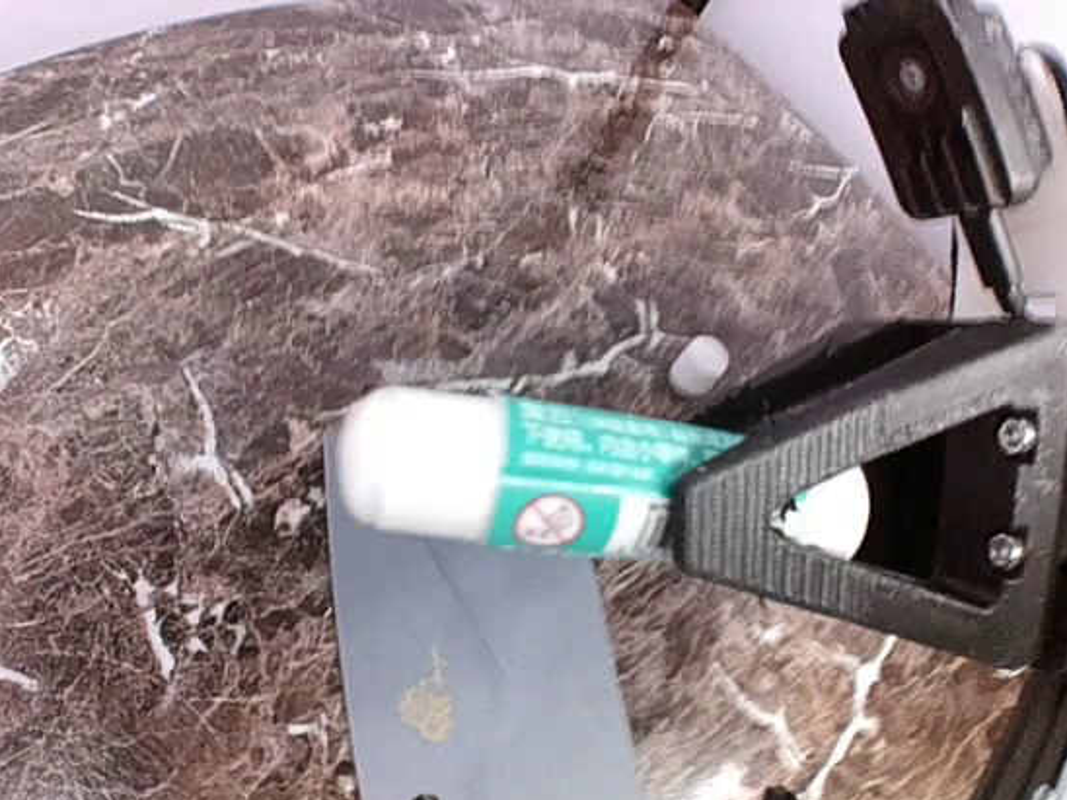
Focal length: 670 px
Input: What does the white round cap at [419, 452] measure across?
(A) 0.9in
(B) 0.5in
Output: A
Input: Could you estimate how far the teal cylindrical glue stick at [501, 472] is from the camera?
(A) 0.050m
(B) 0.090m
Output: B
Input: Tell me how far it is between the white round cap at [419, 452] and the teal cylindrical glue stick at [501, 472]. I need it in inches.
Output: 0.4in.
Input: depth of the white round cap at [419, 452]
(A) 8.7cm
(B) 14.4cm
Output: A
